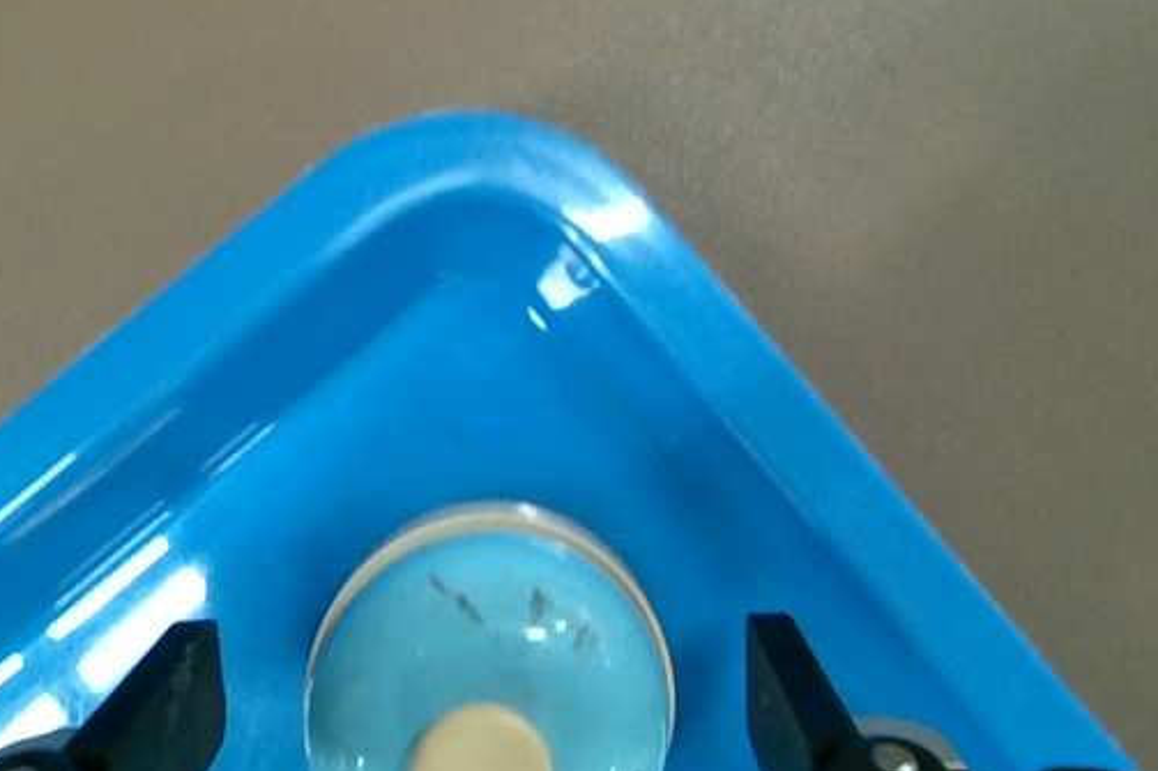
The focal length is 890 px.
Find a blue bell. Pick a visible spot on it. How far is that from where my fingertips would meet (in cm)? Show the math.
Where the fingertips would meet: pixel (482, 633), depth ≈ 16.4 cm
Blue bell: pixel (489, 684), depth ≈ 13.5 cm
Ahead = object depth − fingertip depth = 13.5 − 16.4 = -2.9 cm
Right of the fingertips ≈ 0.3 cm
Down from the fingertips ≈ -0.3 cm
Total distance = √(ahead² + right² + down²) = √((-2.9)² + 0.3² + (-0.3)²) = 2.9 cm
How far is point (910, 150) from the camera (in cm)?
18.0
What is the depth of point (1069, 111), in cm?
18.2
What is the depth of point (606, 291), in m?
0.148
